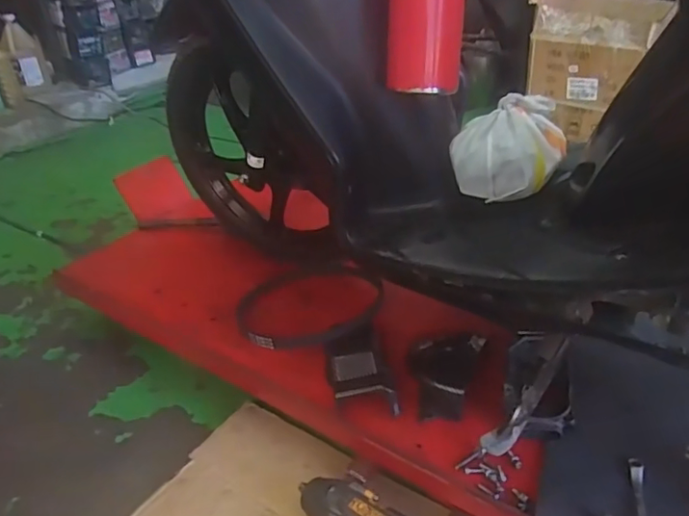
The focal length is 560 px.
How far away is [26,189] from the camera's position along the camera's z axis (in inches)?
76.37

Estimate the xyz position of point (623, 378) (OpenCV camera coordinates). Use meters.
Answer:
(0.439, 0.190, 0.858)

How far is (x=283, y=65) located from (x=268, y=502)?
630mm

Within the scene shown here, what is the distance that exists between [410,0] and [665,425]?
68.2 centimetres

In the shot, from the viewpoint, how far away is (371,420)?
797mm

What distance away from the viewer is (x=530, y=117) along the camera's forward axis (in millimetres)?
769

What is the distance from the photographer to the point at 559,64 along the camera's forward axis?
1998 millimetres

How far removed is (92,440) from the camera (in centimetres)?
100.9

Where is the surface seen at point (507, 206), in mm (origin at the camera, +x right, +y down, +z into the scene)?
(222, -70, 755)

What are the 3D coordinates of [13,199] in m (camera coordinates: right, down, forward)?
(-1.068, -0.188, 1.886)

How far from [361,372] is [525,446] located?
250 millimetres

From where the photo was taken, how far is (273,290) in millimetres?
1071

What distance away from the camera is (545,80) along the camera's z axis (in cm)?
206.8

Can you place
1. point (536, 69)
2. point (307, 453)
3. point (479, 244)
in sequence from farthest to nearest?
1. point (536, 69)
2. point (307, 453)
3. point (479, 244)

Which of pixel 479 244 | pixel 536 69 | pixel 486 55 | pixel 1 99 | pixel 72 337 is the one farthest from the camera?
pixel 486 55

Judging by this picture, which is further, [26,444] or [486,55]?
[486,55]

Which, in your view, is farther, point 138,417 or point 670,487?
point 138,417

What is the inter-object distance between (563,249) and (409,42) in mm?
302

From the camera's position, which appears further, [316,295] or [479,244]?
[316,295]

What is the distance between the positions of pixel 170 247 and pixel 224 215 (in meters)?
0.140

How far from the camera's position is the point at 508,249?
0.650 meters

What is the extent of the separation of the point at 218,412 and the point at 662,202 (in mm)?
818

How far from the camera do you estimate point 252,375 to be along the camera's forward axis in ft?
3.089
